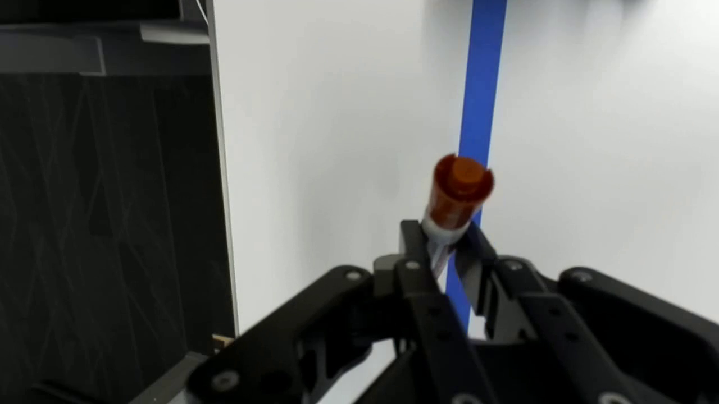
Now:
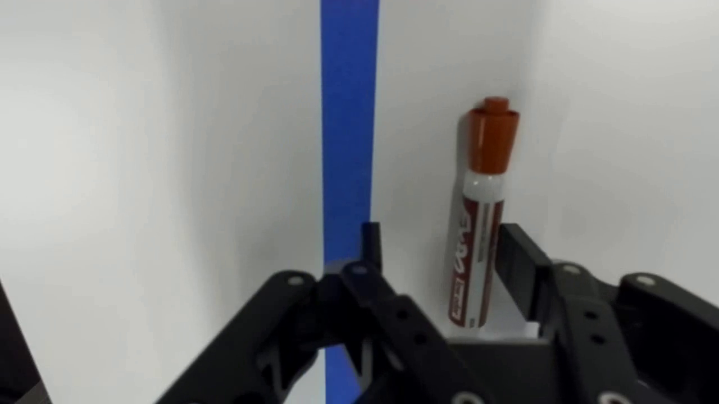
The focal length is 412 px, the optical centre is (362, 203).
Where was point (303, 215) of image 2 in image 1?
hidden
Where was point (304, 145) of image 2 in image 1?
hidden
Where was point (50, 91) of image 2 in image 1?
[297, 141]
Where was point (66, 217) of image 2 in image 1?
[287, 214]
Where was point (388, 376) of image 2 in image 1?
on the gripper
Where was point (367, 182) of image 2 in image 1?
hidden
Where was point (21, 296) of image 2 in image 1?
[243, 267]
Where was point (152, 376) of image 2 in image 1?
hidden
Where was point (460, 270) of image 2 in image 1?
moved
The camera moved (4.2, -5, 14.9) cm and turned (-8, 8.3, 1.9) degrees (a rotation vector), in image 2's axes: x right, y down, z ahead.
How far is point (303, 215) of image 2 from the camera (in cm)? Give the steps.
Same point in image 1: hidden, so can't triangulate
Estimated depth ~ 20.3 cm
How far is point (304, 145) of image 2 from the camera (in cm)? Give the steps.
Same point in image 1: hidden, so can't triangulate
Estimated depth ~ 18.9 cm
